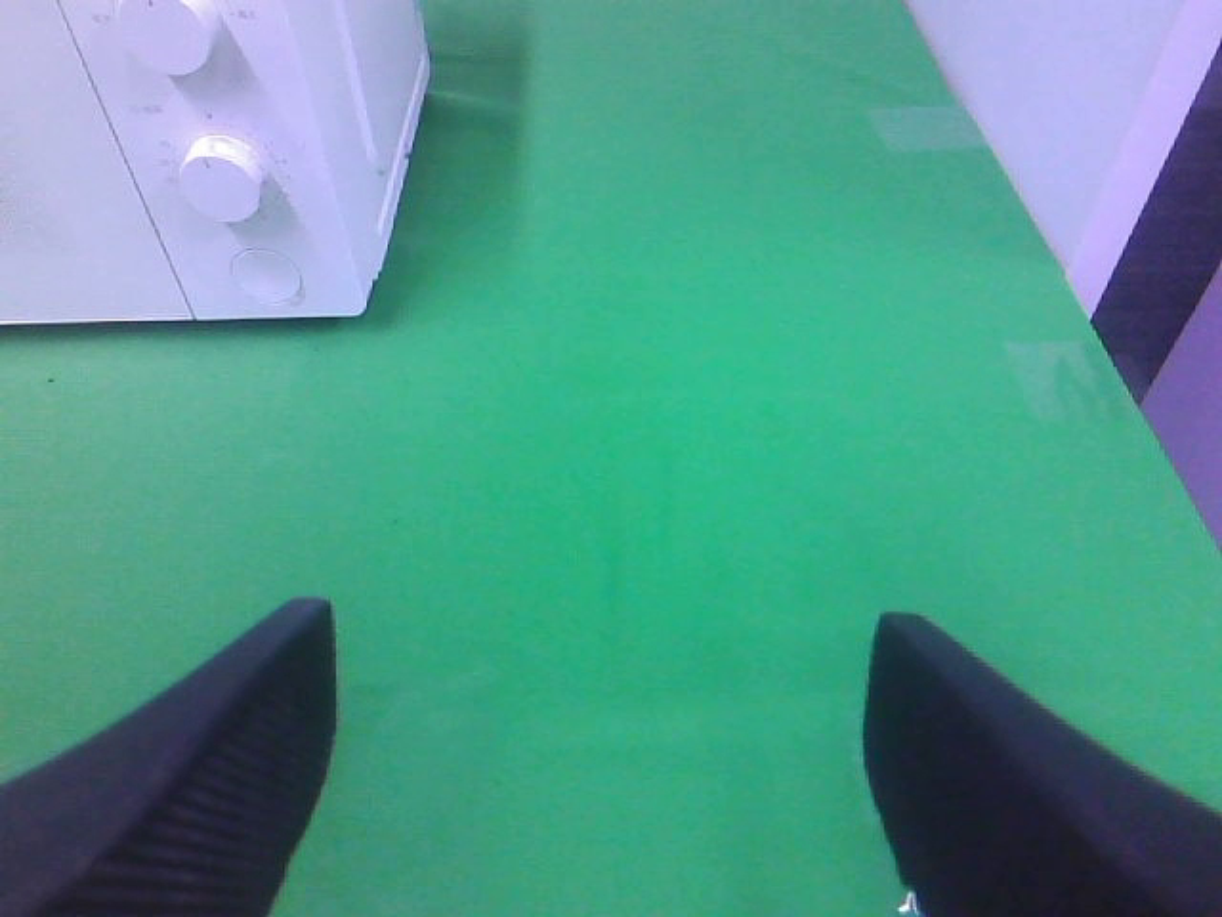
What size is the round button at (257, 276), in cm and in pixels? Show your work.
Physical size: about 3.3 cm
Edge pixels: (233, 276), (300, 276)
Apparent size = 300 - 233 = 67 px
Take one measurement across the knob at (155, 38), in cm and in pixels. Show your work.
Physical size: about 3.6 cm
Edge pixels: (123, 38), (216, 38)
Apparent size = 216 - 123 = 93 px
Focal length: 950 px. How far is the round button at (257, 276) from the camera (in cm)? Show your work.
Depth = focal length * physical size / apparent size = 950 * 3.3 / 67 = 46.8 cm
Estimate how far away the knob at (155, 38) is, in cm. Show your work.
Depth = focal length * physical size / apparent size = 950 * 3.6 / 93 = 36.8 cm
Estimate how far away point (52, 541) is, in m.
0.44
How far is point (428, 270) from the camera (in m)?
0.56
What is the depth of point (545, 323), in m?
0.52
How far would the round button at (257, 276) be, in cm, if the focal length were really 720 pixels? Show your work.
Depth = focal length * physical size / apparent size = 720 * 3.3 / 67 = 35.5 cm
